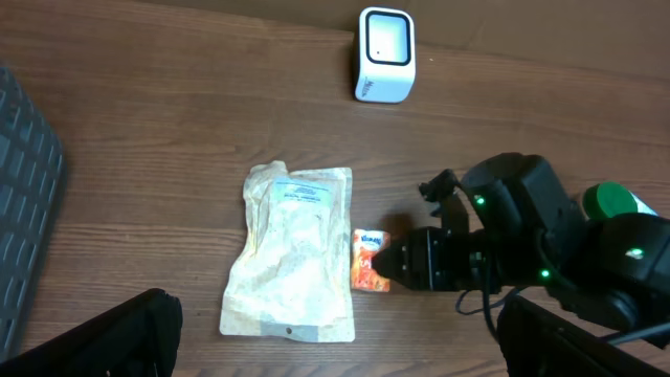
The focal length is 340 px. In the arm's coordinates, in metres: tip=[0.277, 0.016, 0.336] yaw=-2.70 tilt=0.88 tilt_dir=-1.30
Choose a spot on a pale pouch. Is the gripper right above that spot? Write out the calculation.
Pale pouch: pixel (287, 294)
Spot straight below the gripper: (276, 328)
Error right in the picture ≈ 0.009 m
Error up in the picture ≈ 0.038 m
Picture right, in the arm's axes = (cos(yaw), sin(yaw)) = (cos(-2.70), sin(-2.70)) = (-0.904, -0.427)
Picture up, in the arm's axes = (-sin(yaw), cos(yaw)) = (0.427, -0.904)
Move = error right × picture right + error up × picture up = 0.009 × (-0.904, -0.427) + 0.038 × (0.427, -0.904) = (0.008, -0.038) m
Target = tip + move = (0.277, 0.016) + (0.008, -0.038) = (0.285, -0.022) m
Length of the move = √(0.008² + (-0.038)²) = 0.039 m
Lined up (within 0.02 m)? 0.039 ≥ 0.02, so no
